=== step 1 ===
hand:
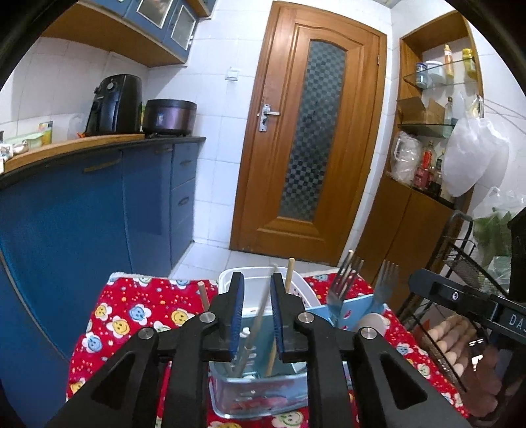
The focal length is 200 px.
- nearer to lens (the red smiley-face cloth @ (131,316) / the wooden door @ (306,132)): The red smiley-face cloth
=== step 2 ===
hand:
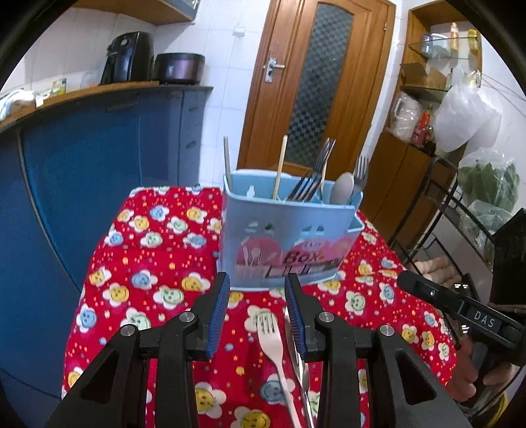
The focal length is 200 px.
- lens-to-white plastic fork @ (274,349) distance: 19.4 centimeters
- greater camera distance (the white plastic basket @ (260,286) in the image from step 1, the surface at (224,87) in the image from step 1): The surface at (224,87) in the image from step 1
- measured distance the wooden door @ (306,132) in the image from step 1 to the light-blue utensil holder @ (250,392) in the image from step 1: 130.1 centimeters
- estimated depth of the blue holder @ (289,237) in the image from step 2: 21.8 centimeters
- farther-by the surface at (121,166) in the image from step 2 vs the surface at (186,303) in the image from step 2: 33.3 centimeters
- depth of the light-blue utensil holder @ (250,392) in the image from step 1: 11.5 centimeters
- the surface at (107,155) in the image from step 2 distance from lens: 46.1 centimeters
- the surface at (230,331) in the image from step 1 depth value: 7.4 centimeters
